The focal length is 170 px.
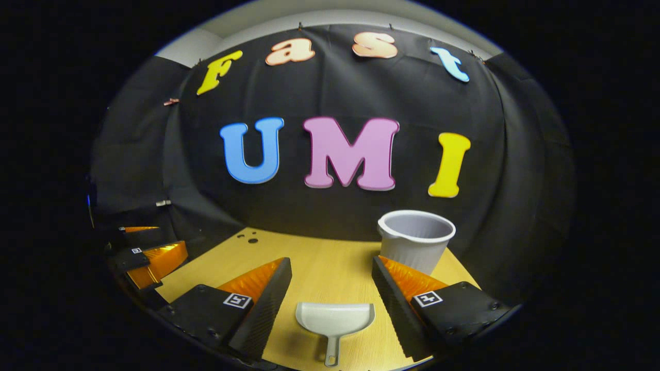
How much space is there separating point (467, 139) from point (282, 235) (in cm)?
71.3

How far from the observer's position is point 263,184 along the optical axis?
52.2 cm

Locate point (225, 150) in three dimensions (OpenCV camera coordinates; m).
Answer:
(-0.382, -0.161, 0.490)

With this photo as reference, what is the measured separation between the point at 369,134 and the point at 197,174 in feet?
2.308

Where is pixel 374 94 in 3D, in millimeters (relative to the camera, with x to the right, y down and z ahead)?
(118, -297, 369)

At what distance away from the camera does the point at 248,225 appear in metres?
0.600

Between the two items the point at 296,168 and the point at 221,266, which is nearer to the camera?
the point at 221,266

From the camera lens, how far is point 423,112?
1.193 feet

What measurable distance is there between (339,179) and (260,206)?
0.309m

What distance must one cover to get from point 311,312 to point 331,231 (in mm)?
336

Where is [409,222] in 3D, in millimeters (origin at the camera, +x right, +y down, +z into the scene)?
(204, 97, 388)

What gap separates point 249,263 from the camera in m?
0.363

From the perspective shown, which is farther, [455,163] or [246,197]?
[246,197]

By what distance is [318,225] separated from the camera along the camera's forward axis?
54.2 cm

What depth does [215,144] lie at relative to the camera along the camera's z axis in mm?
486

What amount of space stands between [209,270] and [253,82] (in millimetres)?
661

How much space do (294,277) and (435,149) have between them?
54.0cm

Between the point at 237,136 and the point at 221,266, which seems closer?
the point at 221,266

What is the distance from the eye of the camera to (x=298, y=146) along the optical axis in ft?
1.507

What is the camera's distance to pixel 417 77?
324mm

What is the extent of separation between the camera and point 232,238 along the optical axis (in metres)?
0.473
